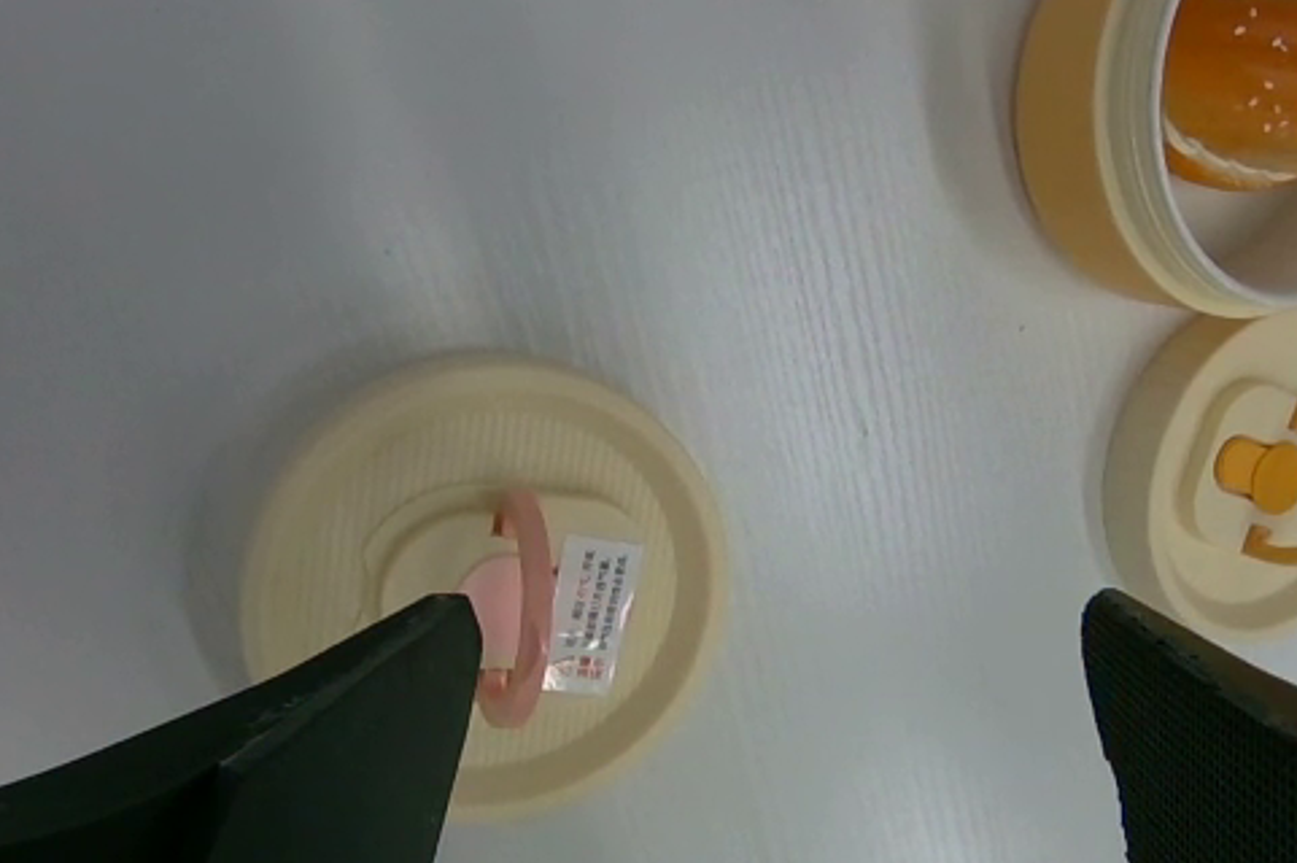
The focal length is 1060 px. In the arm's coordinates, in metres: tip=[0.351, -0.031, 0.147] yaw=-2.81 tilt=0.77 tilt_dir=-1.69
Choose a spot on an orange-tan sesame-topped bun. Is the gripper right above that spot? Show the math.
Orange-tan sesame-topped bun: at (1274, 71)
Going straight down, the gripper lands at: (588, 481)
Error right in the picture ≈ 0.164 m
Error up in the picture ≈ 0.097 m
Picture right, in the arm's axes = (cos(yaw), sin(yaw)) = (cos(-2.81), sin(-2.81)) = (-0.946, -0.326)
Picture up, in the arm's axes = (-sin(yaw), cos(yaw)) = (0.326, -0.946)
Move = error right × picture right + error up × picture up = 0.164 × (-0.946, -0.326) + 0.097 × (0.326, -0.946) = (-0.124, -0.145) m
Goal = tip + move = (0.351, -0.031) + (-0.124, -0.145) = (0.227, -0.176) m
Length of the move = √((-0.124)² + (-0.145)²) = 0.191 m
Lined up (within 0.02 m)? 0.191 ≥ 0.02, so no
